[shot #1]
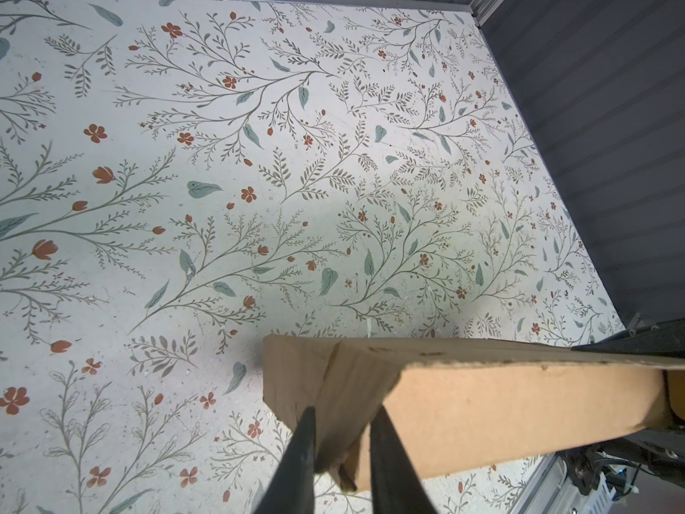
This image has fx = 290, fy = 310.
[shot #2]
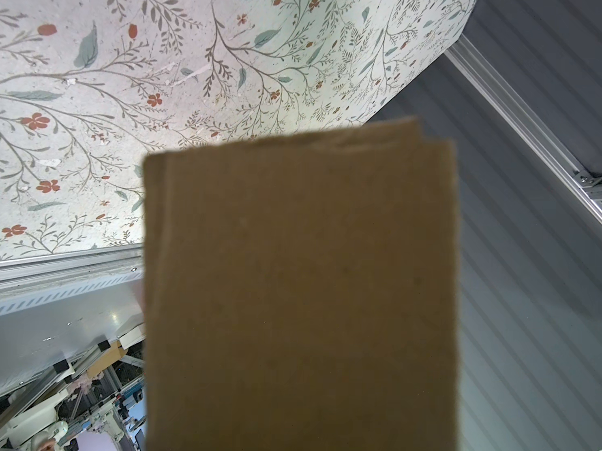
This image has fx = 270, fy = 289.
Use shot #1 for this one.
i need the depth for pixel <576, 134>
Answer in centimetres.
Approximately 60.7 centimetres.

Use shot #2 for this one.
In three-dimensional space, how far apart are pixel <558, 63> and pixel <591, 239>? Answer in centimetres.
Approximately 40.1 centimetres.

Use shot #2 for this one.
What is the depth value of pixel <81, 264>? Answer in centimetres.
Approximately 38.0 centimetres.

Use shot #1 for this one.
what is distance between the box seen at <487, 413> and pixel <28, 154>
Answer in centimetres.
Approximately 38.2 centimetres.

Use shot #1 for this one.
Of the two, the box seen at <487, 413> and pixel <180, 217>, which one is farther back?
Pixel <180, 217>.

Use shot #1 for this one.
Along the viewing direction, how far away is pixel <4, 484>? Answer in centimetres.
Approximately 19.7 centimetres.

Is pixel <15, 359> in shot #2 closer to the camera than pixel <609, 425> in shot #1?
No.

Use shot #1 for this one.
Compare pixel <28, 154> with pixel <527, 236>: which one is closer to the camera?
Pixel <28, 154>.

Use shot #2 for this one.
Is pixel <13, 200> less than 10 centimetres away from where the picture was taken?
No.

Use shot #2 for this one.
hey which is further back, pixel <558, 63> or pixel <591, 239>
Pixel <591, 239>.

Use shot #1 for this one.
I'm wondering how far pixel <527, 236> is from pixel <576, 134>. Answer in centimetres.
Approximately 27.7 centimetres.

